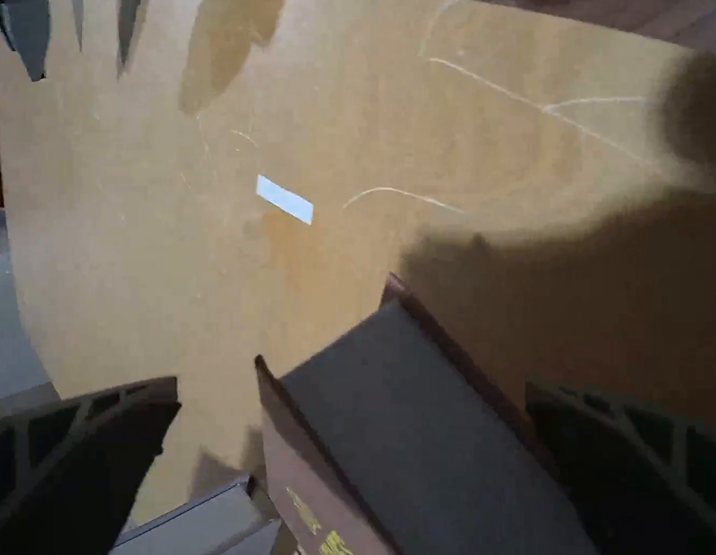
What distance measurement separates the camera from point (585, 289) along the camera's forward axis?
0.521 ft

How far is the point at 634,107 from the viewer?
13.5 centimetres

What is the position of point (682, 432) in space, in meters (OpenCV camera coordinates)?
(0.052, 0.025, 0.079)

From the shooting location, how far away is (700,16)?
0.673 m

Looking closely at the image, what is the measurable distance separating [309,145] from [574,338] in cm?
13.9

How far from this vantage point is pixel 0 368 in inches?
72.42

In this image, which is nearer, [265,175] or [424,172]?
[424,172]

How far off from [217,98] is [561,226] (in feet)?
0.656

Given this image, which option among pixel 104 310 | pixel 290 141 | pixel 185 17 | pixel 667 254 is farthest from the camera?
pixel 104 310

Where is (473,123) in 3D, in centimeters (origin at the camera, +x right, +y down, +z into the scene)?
(3.9, -5.1, 17.1)

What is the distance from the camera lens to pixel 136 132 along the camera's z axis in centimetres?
35.8

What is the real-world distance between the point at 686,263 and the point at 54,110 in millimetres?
552

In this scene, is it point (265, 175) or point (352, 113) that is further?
point (265, 175)

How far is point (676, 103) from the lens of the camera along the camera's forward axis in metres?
0.127

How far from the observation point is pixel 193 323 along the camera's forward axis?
0.359m

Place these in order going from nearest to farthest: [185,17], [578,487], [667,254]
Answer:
[578,487]
[667,254]
[185,17]

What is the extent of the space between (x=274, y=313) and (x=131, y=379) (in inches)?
10.59

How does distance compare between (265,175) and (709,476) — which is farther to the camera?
(265,175)

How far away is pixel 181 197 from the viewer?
0.332 meters

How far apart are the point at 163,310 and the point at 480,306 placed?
280mm

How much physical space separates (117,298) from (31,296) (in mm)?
384

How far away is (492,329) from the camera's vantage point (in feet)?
0.614

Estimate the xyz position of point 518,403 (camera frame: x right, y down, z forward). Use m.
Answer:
(0.058, 0.046, 0.187)
